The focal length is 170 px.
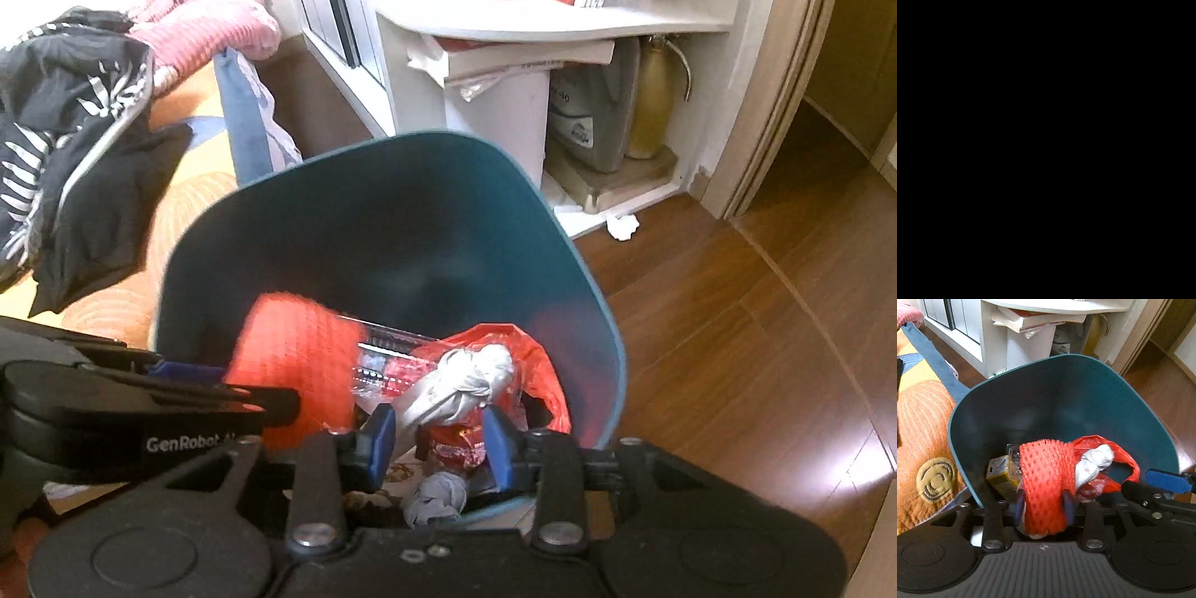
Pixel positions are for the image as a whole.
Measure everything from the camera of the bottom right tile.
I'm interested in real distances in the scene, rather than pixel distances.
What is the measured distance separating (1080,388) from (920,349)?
339mm

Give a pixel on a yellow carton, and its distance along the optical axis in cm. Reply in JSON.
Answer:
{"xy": [1000, 473], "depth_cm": 26.5}

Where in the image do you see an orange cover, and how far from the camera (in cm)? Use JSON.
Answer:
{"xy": [919, 437], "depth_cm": 18.7}

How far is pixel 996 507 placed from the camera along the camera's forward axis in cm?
9.1

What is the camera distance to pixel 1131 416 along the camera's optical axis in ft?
0.724

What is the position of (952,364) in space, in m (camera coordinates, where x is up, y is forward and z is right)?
(0.442, 0.725, -0.488)

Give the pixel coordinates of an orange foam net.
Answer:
(1045,483)

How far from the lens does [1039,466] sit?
0.145 meters

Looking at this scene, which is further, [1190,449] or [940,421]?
[1190,449]

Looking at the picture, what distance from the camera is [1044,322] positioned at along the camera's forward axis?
407 millimetres

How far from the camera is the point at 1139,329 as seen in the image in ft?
1.791

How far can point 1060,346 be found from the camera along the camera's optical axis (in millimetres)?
640

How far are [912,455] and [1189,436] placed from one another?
1.275 meters

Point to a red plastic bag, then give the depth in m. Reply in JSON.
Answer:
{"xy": [1117, 455], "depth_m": 0.254}

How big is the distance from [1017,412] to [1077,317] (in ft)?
1.501

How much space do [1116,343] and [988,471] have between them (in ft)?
2.675

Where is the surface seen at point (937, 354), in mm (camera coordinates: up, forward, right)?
(194, 260, -221)

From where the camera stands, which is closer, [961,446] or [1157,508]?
[1157,508]

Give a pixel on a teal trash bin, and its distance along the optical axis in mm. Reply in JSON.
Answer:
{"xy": [1092, 361], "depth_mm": 212}

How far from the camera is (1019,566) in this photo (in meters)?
0.048

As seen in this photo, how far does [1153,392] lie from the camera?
88.6 centimetres

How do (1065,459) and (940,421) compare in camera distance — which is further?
(940,421)
